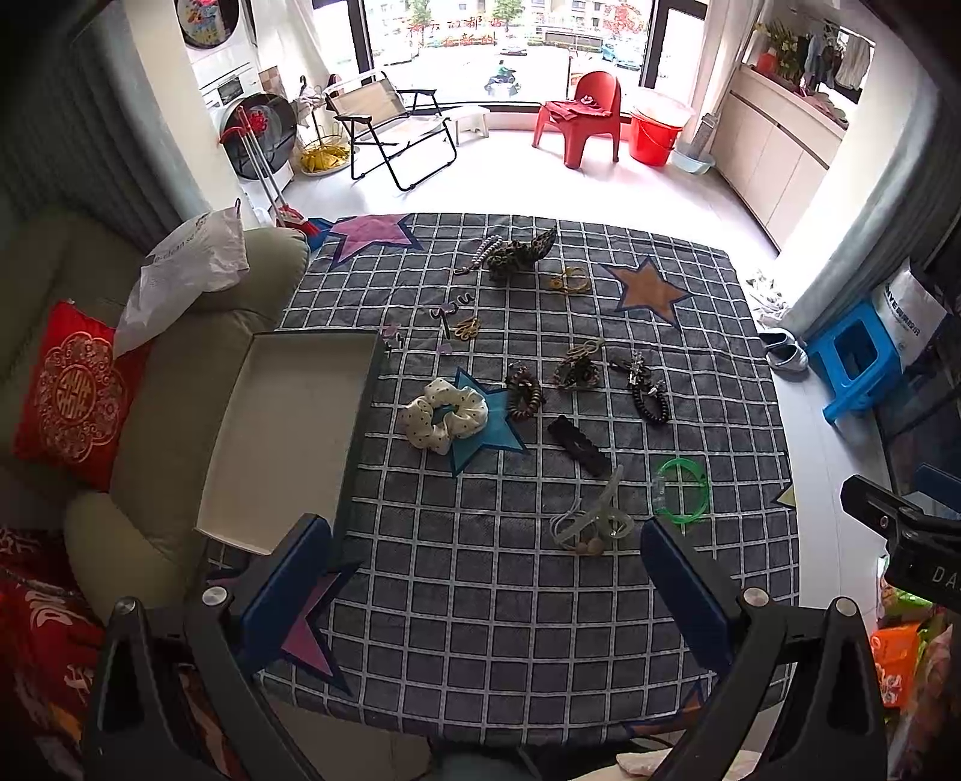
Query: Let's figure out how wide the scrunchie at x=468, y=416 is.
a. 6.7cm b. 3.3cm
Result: a
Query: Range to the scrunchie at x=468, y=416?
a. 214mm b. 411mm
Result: b
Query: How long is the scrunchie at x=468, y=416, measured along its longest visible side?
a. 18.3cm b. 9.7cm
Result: b
